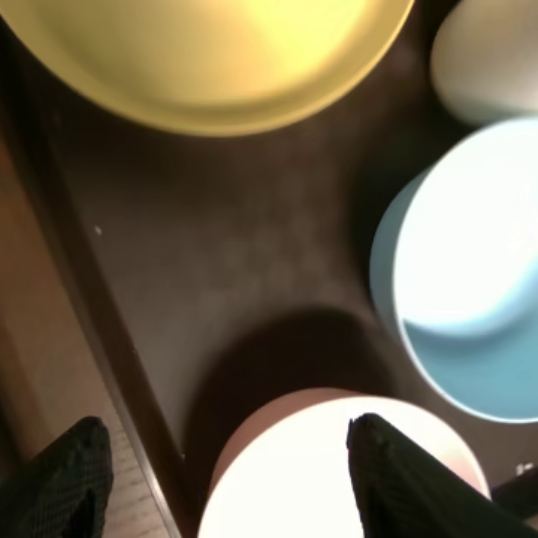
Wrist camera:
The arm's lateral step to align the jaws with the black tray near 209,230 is 0.6 cm left.
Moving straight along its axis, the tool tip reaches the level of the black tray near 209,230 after 12.9 cm.
